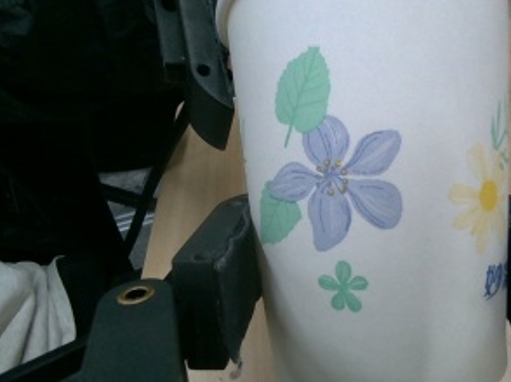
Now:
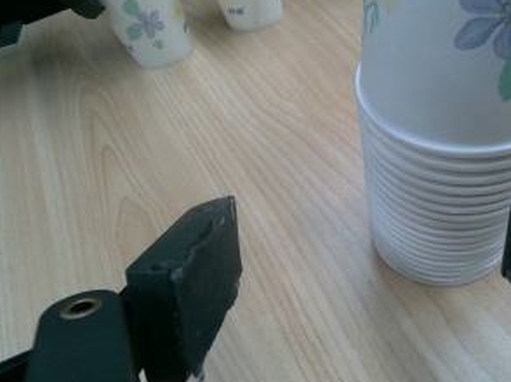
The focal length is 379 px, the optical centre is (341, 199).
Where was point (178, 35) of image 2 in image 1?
hidden
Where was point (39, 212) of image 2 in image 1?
hidden
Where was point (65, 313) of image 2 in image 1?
on the gripper
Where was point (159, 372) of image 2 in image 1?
on the gripper
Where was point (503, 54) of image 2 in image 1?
moved
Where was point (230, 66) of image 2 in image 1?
hidden
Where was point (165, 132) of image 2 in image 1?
hidden
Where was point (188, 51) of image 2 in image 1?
hidden
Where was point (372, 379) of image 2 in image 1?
out of view
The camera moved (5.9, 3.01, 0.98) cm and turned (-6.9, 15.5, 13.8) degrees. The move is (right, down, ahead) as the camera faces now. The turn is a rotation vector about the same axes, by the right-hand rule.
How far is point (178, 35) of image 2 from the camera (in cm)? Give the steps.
Same point in image 1: hidden, so can't triangulate
Depth by eye ≈ 31.5 cm
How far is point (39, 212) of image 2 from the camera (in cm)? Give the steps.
Same point in image 1: hidden, so can't triangulate
Depth by eye ≈ 24.3 cm
